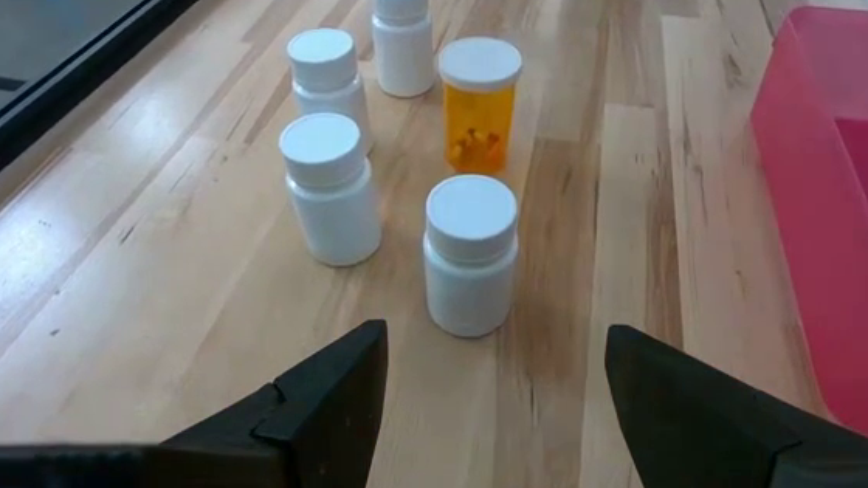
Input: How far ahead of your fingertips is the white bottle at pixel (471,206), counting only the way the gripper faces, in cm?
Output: The forward distance from the fingertips along the tool axis to the white bottle at pixel (471,206) is 9.4 centimeters.
